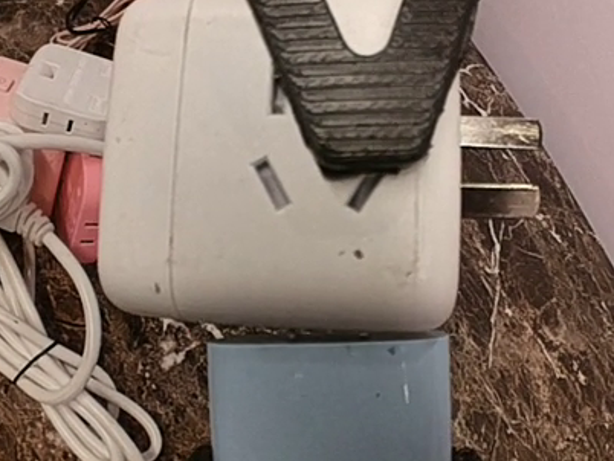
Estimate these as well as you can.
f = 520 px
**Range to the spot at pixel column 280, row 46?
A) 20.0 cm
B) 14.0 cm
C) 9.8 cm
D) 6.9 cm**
D

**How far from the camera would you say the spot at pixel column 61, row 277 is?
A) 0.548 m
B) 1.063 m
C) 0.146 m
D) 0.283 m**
D

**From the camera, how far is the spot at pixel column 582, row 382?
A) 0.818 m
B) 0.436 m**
B

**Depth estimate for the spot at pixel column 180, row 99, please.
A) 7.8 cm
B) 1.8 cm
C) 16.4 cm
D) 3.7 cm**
A

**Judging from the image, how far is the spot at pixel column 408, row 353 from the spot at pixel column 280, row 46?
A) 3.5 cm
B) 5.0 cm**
B

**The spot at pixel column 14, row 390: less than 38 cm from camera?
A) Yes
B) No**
A

